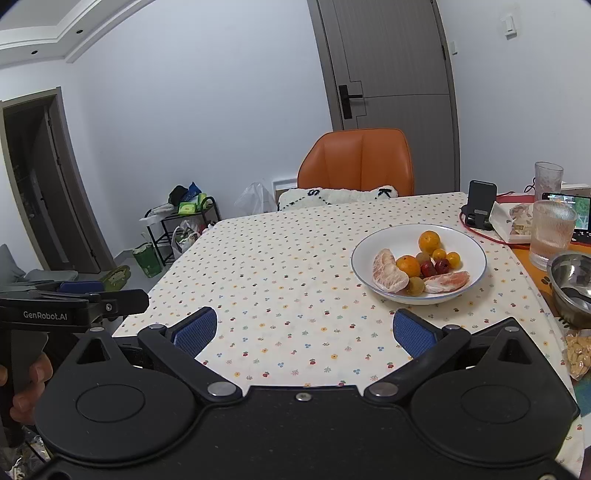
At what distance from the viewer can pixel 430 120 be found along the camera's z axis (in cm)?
159.9

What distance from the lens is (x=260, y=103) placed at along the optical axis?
1729 mm

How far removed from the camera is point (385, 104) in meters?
1.60

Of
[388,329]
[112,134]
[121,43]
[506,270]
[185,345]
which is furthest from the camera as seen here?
[112,134]

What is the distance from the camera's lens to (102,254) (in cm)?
233.0

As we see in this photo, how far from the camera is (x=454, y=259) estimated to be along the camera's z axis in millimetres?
373

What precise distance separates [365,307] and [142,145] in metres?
2.37

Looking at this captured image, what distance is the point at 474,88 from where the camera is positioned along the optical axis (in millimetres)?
1162

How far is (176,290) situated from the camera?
19.41 inches

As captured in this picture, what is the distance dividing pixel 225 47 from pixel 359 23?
37.11 inches

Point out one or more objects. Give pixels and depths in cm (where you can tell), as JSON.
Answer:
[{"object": "grey door", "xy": [388, 73], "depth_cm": 149.9}, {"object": "metal bowl", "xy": [573, 284]}, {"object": "ribbed glass", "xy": [552, 233]}, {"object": "stand", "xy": [480, 203], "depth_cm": 49.2}]

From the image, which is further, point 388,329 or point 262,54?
point 262,54

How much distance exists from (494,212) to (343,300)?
1.147ft

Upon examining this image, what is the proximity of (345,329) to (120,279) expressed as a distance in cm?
256.0

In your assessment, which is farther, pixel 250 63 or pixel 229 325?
pixel 250 63

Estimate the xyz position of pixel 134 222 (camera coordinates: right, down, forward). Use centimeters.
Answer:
(-167.3, -21.1, 235.2)

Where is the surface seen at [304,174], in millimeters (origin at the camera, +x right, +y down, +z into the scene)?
(0, -277, 1069)

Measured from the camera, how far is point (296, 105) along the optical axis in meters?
1.71
